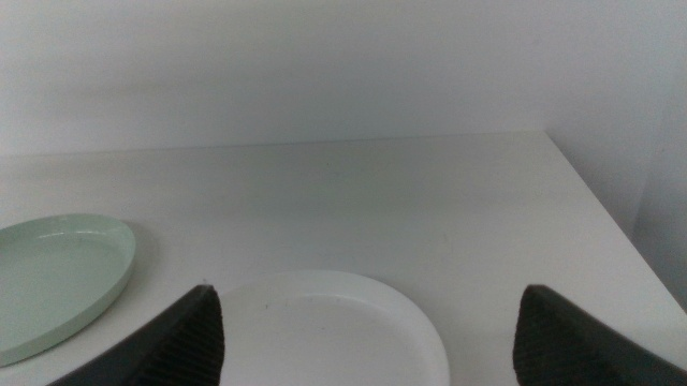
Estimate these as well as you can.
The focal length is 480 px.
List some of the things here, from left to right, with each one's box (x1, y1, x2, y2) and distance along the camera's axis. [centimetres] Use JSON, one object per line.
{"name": "light green plate", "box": [0, 214, 135, 367], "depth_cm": 42.7}
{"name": "white plate", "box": [220, 270, 450, 386], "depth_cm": 34.8}

